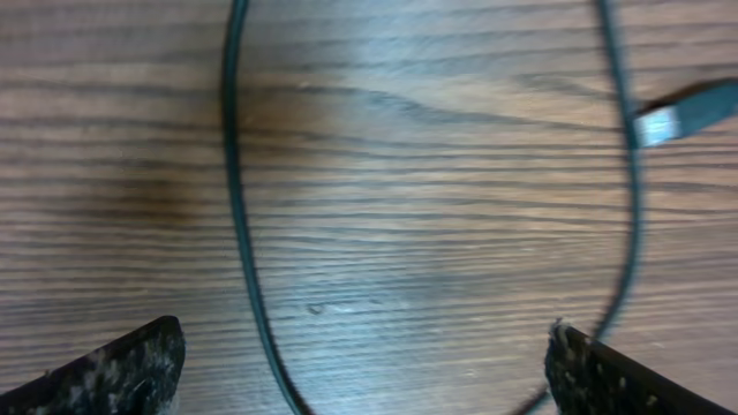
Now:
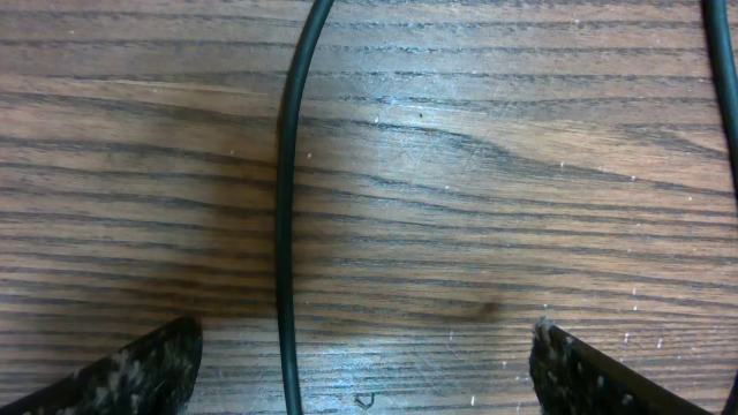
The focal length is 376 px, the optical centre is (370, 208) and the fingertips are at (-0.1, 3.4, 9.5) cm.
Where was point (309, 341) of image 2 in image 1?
[266, 266]
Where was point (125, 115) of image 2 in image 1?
[92, 94]
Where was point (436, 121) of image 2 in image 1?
[355, 82]
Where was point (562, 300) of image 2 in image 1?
[472, 224]
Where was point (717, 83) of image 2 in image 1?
[606, 32]
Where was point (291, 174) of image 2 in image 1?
[235, 136]
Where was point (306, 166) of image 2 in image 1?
[247, 128]
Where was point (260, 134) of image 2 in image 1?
[206, 103]
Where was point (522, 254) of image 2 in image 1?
[437, 189]
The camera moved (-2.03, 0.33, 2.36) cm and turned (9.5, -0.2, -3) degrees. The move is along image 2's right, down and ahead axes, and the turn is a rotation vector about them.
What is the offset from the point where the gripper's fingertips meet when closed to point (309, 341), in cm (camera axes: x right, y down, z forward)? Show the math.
Same point in image 1: (266, 266)
Lens distortion: small
Without the rotation = (266, 266) rotated by (-9.5, 0.2, 3) degrees = (259, 326)
Shift in x = 259 - 309 = -50 px
Pixels from centre = 259 - 370 = -111 px
Depth = (focal length * move right - pixels from centre * move ahead) / shift = (376 * (-2.03) - (-111) * 2.36) / (-50) = (-763.28 - (-261.96)) / (-50) = -501.32 / (-50) = 10.0 cm
Right of the camera = (x - centre x) * depth / focal length = (309 - 370) * 10.0 / 376 = -1.6 cm
Down from the camera = (y - centre y) * depth / focal length = (341 - 208) * 10.0 / 376 = 3.5 cm
Offset = (right, down, depth) - fingertips = (-1.6, 3.5, 10.0) - (-0.1, 3.4, 9.5) = (-1.5, 0.1, 0.5) cm
Between the fingers? yes
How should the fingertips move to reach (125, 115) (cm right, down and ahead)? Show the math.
Same point in image 1: (92, 94)
Lens distortion: small
Without the rotation = (92, 94) rotated by (-9.5, 0.2, 3) degrees = (109, 146)
Shift in y = 146 - 115 = 31 px
Pixels from centre = 146 - 208 = -62 px
Depth = (focal length * move down - pixels from centre * move ahead) / shift = (376 * 0.33 - (-62) * 2.36) / 31 = (124.08 - (-146.32)) / 31 = 270.4 / 31 = 8.7 cm
Right of the camera = (x - centre x) * depth / focal length = (125 - 370) * 8.7 / 376 = -5.7 cm
Down from the camera = (y - centre y) * depth / focal length = (115 - 208) * 8.7 / 376 = -2.2 cm
Offset = (right, down, depth) - fingertips = (-5.7, -2.2, 8.7) - (-0.1, 3.4, 9.5) = (-5.6, -5.6, -0.8) cm
Between the fingers? no
